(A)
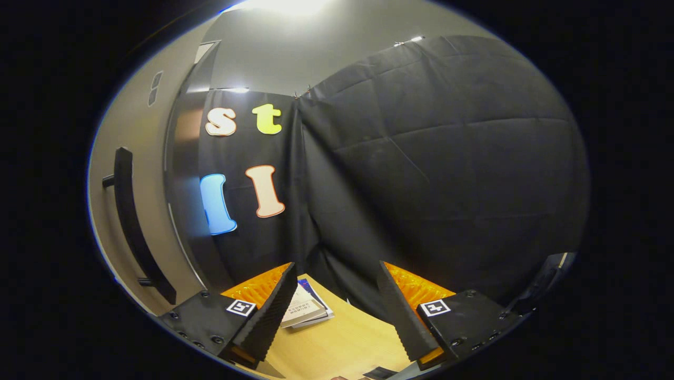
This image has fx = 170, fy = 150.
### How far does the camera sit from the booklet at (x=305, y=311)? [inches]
Roughly 15.5 in

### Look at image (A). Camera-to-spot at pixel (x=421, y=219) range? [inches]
Roughly 21.7 in

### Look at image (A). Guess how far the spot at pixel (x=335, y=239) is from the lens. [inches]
Roughly 34.5 in

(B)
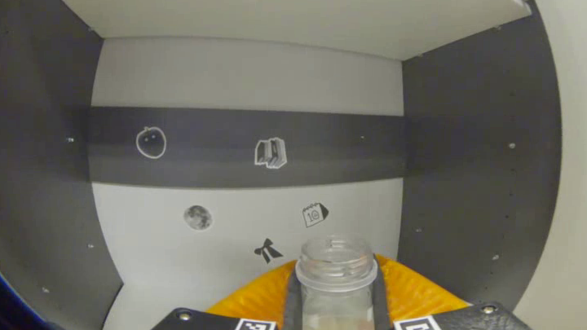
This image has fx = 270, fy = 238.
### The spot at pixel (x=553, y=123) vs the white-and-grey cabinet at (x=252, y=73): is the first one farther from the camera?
No

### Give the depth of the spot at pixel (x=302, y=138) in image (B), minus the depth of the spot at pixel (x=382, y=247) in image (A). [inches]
-13.2 in

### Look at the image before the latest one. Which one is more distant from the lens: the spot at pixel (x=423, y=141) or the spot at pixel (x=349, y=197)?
The spot at pixel (x=349, y=197)

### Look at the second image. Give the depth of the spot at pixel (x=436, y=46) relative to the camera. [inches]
Roughly 12.6 in

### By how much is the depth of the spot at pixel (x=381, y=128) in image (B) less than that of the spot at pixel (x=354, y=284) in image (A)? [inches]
17.4 in

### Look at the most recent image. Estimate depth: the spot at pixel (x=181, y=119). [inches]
Roughly 13.0 in

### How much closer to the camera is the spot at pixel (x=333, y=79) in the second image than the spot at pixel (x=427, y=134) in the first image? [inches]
4.1 in

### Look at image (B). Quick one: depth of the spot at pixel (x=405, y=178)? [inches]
Roughly 16.8 in

